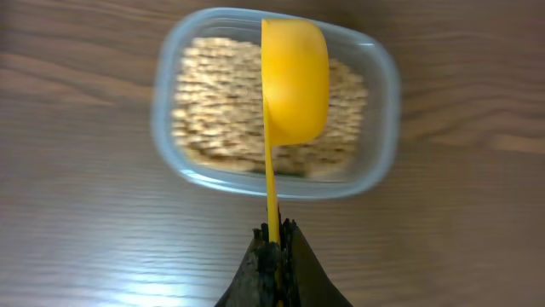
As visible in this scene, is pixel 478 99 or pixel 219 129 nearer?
pixel 219 129

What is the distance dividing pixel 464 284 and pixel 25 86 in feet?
1.464

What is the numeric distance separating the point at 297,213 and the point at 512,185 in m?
0.242

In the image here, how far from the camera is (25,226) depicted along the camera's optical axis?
8.69 inches

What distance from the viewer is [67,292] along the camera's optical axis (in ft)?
0.733

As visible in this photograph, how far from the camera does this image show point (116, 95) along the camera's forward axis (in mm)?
236

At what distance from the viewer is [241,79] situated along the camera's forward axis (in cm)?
20.5

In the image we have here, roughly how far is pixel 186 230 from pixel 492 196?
31.6cm

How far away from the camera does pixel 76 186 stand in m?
0.228

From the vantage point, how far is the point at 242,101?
8.08 inches

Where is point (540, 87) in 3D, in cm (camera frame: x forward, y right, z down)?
(31.3, 30.9, -7.4)

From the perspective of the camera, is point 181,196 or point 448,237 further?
point 448,237

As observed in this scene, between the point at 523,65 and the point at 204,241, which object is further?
the point at 523,65

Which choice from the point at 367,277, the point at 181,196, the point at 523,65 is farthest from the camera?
the point at 523,65

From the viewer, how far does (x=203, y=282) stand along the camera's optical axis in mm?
241

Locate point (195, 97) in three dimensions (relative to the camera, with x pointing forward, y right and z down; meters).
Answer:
(0.191, -0.051, -0.038)

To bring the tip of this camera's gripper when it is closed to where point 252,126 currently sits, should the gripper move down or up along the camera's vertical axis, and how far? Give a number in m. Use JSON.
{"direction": "up", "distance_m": 0.054}

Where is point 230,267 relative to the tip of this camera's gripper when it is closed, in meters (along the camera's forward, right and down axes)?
(0.150, -0.035, 0.067)

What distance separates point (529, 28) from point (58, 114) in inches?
19.55

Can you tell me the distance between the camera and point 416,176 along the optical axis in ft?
0.915

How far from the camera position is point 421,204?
0.911ft

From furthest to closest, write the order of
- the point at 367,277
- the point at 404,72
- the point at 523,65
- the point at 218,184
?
the point at 523,65, the point at 404,72, the point at 367,277, the point at 218,184

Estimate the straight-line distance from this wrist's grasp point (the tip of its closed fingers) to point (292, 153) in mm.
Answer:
123

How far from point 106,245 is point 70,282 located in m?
0.040

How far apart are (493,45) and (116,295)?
45.5 cm

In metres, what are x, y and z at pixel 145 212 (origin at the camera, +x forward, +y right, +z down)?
(0.236, -0.107, 0.052)

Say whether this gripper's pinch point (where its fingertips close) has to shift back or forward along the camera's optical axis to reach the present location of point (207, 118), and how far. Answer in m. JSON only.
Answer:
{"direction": "forward", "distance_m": 0.099}
